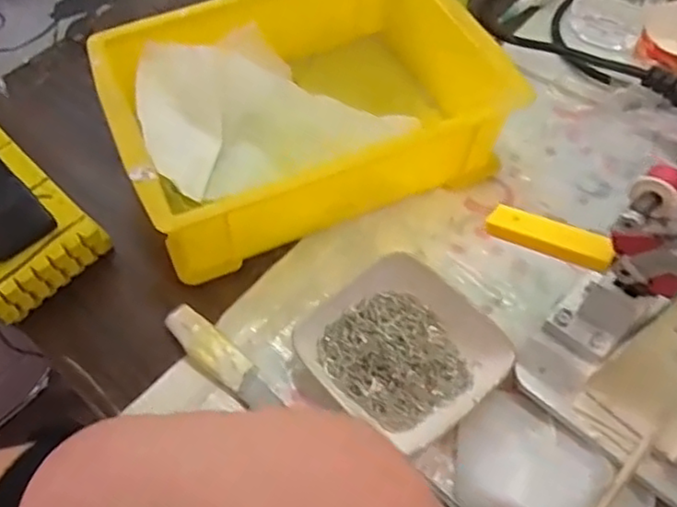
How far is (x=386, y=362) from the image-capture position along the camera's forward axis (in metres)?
0.380

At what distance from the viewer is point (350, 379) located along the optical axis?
0.374 m

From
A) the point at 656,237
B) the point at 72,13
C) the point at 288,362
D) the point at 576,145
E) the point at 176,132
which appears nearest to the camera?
the point at 656,237

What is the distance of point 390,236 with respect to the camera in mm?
439

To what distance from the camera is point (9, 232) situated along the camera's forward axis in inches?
15.00

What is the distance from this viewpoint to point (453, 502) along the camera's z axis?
34.1cm

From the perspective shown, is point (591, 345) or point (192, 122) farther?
point (192, 122)

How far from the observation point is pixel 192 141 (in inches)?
17.59

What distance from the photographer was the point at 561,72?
0.522 m

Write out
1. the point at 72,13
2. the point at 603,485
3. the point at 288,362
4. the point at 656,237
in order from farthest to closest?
1. the point at 72,13
2. the point at 288,362
3. the point at 603,485
4. the point at 656,237

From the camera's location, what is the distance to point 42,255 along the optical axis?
381 mm

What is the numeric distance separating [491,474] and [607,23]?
1.193ft

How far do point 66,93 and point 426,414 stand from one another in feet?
1.246

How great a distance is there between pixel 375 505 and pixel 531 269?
0.257 metres

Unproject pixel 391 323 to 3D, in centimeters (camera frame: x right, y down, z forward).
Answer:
(3.0, 4.1, 39.2)

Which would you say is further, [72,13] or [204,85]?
[72,13]

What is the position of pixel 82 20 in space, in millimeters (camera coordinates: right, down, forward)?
(-225, -205, 553)

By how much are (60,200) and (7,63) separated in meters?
0.195

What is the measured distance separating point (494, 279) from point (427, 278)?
0.049m

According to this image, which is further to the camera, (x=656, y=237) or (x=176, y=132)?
(x=176, y=132)

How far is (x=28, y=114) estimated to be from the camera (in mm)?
508

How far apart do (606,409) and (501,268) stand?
0.359 ft

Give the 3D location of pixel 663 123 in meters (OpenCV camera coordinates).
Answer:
(0.228, -0.092, 0.497)
